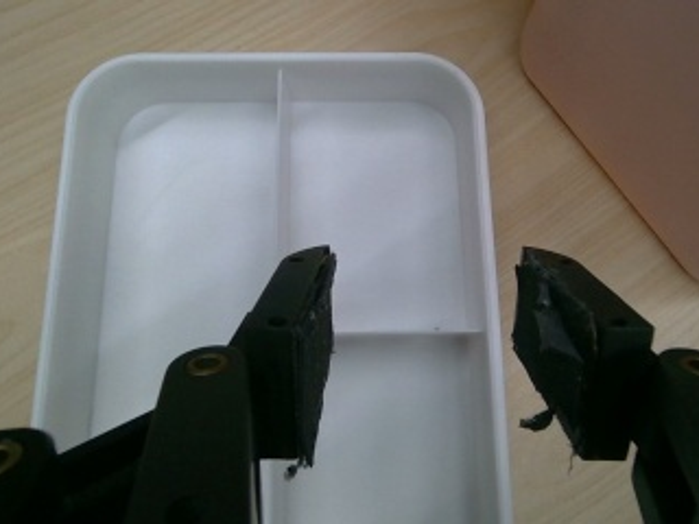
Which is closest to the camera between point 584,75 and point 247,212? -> Point 584,75.
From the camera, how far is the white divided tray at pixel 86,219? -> 195 millimetres.
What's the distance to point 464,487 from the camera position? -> 179 millimetres.
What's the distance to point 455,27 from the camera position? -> 221 millimetres.
